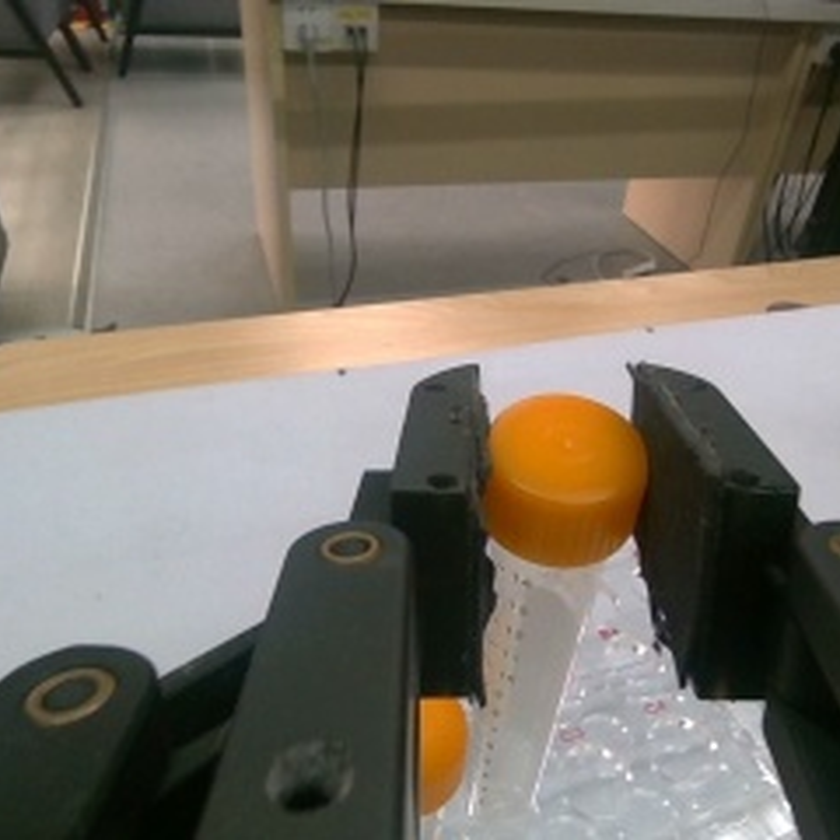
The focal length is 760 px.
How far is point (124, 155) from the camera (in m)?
2.573
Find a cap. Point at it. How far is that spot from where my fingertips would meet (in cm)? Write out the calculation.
Where the fingertips would meet: pixel (546, 433), depth ≈ 11.2 cm
Cap: pixel (565, 491), depth ≈ 9.5 cm
Ahead = object depth − fingertip depth = 9.5 − 11.2 = -1.7 cm
Right of the fingertips ≈ 0.1 cm
Down from the fingertips ≈ 0.7 cm
Distance = √(ahead² + right² + down²) = √((-1.7)² + 0.1² + 0.7²) = 1.8 cm
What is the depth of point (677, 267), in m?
2.128
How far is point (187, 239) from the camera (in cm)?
210.9
